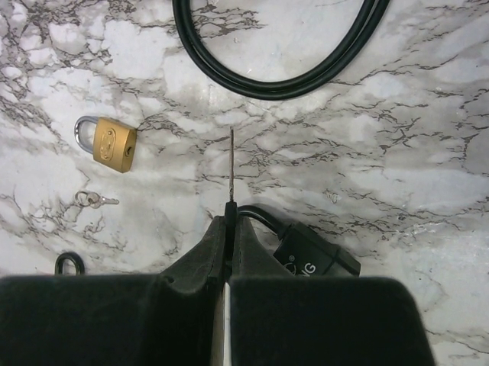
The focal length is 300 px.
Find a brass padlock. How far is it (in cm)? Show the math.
Position in the image: (112, 148)
Endpoints: (96, 161), (114, 119)
Apparent size = sqrt((114 - 96)**2 + (161 - 119)**2) = 46 px
Actual size ~ 3.8 cm
Depth = focal length * actual size / apparent size = 300 * 3.8 / 46 = 24.8 cm
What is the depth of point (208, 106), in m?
0.211
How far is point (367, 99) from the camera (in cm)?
17.5
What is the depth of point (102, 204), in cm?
26.5
